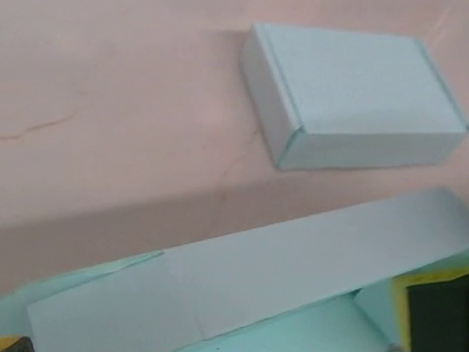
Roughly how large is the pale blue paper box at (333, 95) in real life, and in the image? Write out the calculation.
Real span ≈ 15.8 cm
Opposite edges: (252, 97), (451, 94)
Apparent span = √((451 − 252)² + (97 − 94)²) = 199 px
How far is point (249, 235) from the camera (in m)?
0.201
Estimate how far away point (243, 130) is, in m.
0.367
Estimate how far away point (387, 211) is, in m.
0.228
